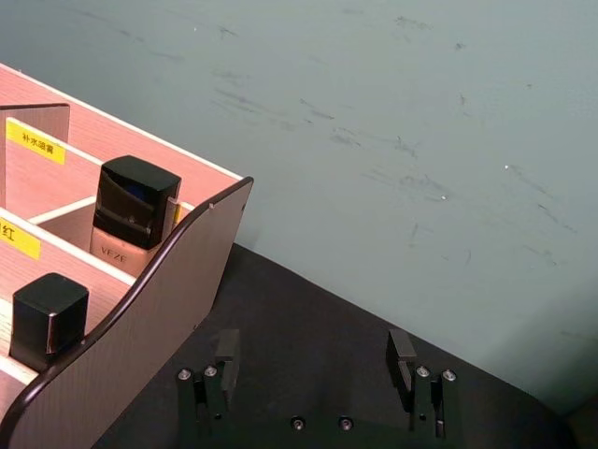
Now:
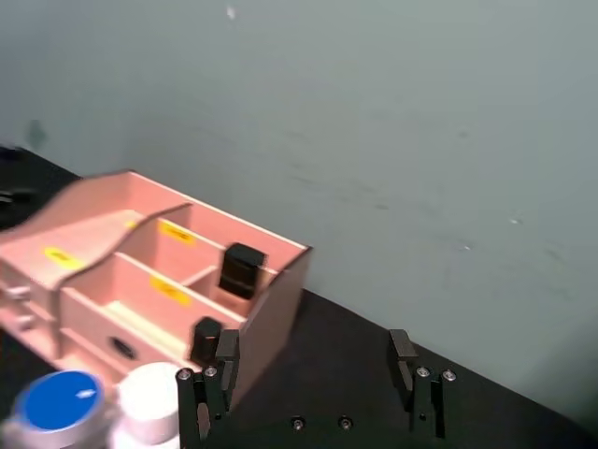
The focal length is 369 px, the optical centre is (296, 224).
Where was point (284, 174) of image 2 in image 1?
[216, 89]
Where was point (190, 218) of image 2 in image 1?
[65, 125]
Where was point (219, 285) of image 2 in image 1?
[95, 224]
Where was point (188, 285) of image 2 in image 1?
[41, 223]
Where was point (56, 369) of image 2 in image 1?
out of view
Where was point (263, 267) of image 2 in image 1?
[172, 199]
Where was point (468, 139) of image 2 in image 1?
[465, 53]
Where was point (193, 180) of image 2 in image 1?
[89, 92]
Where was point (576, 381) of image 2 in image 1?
[543, 355]
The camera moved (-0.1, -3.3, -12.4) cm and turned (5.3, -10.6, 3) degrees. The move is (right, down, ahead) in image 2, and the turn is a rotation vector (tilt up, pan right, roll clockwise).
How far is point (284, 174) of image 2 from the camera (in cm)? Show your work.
In image 1: (216, 89)
Lens distortion: small
Corrected for the turn = (216, 89) rotated by (-5.3, 10.6, -3) degrees = (281, 132)
Disparity in y = 132 - 174 = -42 px
Pixels from centre = 132 - 224 = -92 px
Depth = (focal length * move down - pixels from centre * move ahead) / disparity = (369 * (-3.3) - (-92) * (-12.4)) / (-42) = (-1217.7 - 1140.8) / (-42) = -2358.5 / (-42) = 56.2 cm
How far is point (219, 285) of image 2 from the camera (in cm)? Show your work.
In image 1: (95, 224)
Lens distortion: small
Corrected for the turn = (95, 224) rotated by (-5.3, 10.6, -3) degrees = (177, 265)
Disparity in x = 177 - 219 = -42 px
Pixels from centre = 177 - 296 = -119 px
Depth = (focal length * move right - pixels from centre * move ahead) / disparity = (369 * (-0.1) - (-119) * (-12.4)) / (-42) = (-36.9 - 1475.6) / (-42) = -1512.5 / (-42) = 36.0 cm
